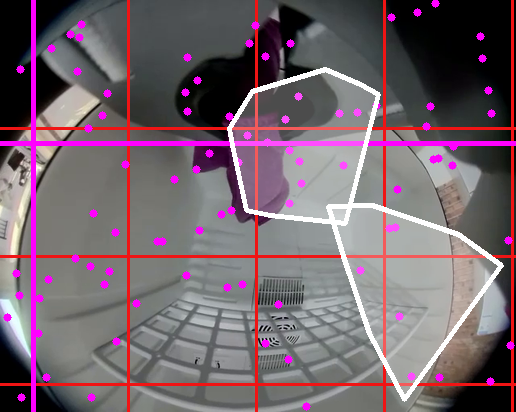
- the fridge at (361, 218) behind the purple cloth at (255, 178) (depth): 133mm
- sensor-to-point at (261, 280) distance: 191mm
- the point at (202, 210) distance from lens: 214mm
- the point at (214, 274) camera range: 180mm
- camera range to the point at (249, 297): 178mm
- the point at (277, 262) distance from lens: 207mm
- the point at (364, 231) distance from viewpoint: 213mm
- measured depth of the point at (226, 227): 213mm
